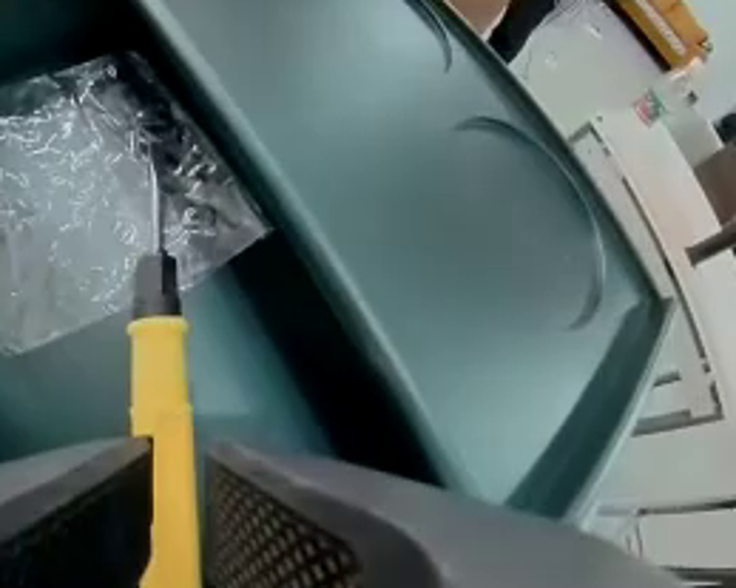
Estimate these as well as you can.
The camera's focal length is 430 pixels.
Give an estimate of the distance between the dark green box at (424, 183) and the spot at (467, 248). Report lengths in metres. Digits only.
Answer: 0.024
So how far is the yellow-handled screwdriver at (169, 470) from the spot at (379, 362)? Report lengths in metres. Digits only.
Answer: 0.057
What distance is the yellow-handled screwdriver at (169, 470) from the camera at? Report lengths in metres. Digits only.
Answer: 0.086
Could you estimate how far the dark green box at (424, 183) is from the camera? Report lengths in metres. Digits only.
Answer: 0.140
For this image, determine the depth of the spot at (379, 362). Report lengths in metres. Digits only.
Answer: 0.114
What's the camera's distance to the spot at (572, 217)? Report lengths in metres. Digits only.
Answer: 0.176
